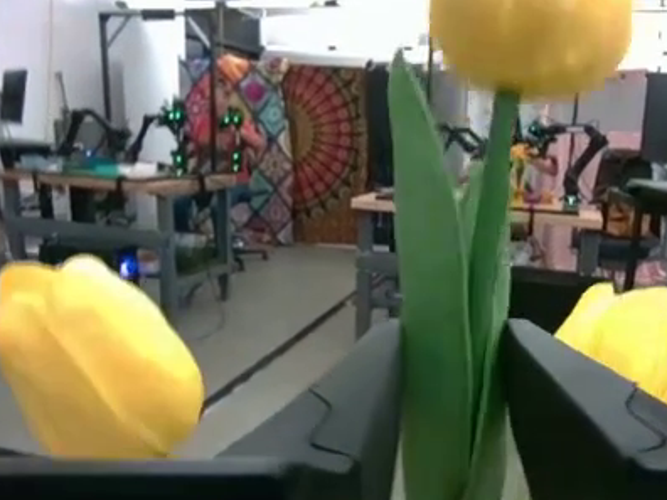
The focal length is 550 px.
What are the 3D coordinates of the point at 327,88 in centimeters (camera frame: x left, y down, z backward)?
(3.4, -148.0, -507.8)

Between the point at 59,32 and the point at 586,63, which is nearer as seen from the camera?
the point at 586,63

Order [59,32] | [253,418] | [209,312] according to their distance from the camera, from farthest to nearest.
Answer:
[59,32] → [209,312] → [253,418]

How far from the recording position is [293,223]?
540.2 centimetres

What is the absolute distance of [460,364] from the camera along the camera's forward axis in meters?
0.09

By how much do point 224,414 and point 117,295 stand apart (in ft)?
7.75

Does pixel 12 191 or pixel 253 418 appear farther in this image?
pixel 12 191

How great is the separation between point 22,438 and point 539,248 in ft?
8.71

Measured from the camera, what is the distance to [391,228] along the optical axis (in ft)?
9.56

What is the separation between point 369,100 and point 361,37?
63.9cm

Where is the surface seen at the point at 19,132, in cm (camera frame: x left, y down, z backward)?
(207.1, -78.8, -398.0)

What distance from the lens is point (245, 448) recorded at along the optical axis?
0.06 meters

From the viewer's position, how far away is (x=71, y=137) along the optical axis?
3.74m

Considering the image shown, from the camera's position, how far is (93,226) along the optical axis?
3.33 meters

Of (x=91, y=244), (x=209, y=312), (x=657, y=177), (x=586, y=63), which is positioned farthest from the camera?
(x=209, y=312)

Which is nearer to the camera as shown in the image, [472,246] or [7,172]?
[472,246]

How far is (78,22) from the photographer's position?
17.183ft

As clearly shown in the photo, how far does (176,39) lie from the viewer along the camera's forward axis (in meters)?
5.17

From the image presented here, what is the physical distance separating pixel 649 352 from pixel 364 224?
2.78m

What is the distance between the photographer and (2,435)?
224.1 centimetres

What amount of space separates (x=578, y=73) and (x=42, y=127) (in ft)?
14.52

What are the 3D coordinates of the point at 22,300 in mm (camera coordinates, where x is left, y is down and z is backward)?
(58, 10, -113)

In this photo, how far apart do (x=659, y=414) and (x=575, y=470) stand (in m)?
0.01
